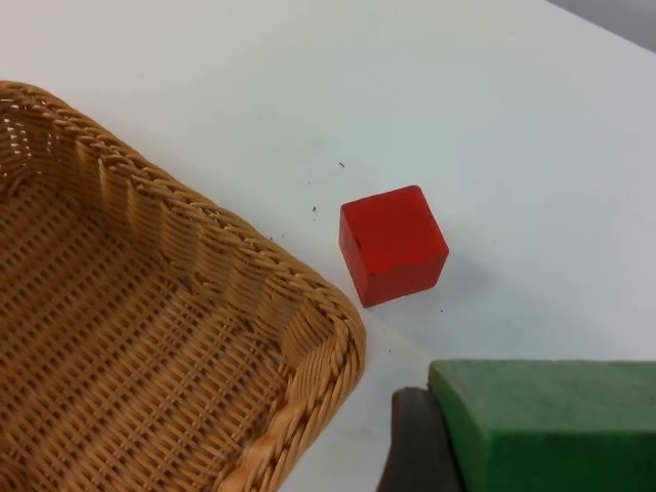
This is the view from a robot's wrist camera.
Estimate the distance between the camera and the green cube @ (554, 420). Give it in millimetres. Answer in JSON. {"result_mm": 81}
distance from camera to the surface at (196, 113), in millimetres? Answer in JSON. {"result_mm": 460}
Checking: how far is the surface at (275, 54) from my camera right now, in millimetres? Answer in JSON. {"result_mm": 487}
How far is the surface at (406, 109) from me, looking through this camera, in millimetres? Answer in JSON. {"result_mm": 464}
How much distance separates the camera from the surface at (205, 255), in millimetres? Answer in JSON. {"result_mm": 361}
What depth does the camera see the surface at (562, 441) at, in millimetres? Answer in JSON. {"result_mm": 78}
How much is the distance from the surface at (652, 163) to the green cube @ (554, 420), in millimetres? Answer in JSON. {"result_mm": 425}
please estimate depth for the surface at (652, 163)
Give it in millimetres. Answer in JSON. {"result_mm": 445}
